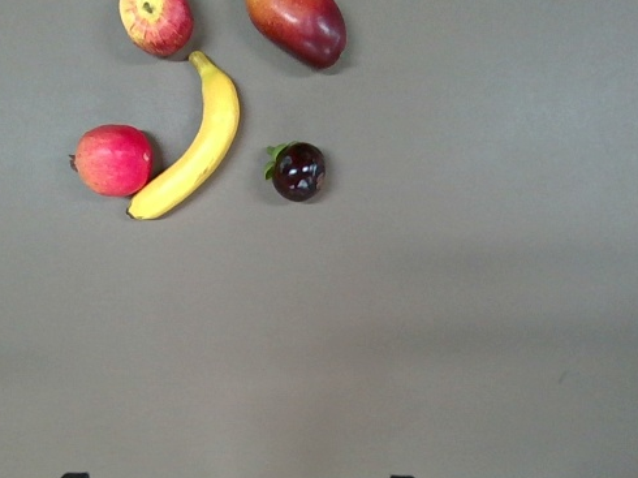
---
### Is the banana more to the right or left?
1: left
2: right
1

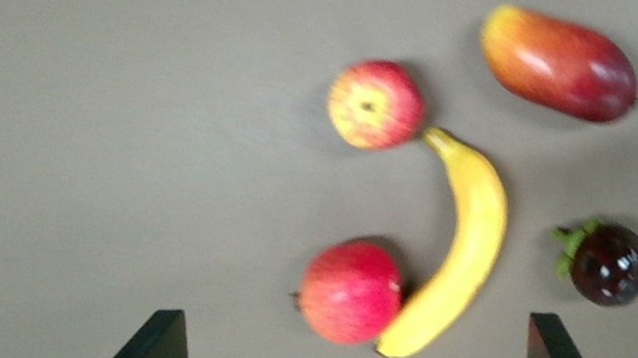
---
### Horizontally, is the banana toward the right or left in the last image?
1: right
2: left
1

